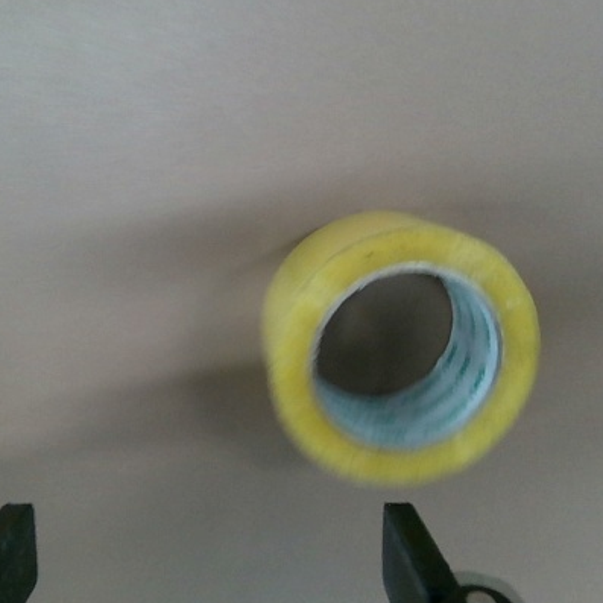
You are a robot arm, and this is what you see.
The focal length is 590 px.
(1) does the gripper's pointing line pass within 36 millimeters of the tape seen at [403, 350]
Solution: no
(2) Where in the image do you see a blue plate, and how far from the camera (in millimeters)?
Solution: not in the image
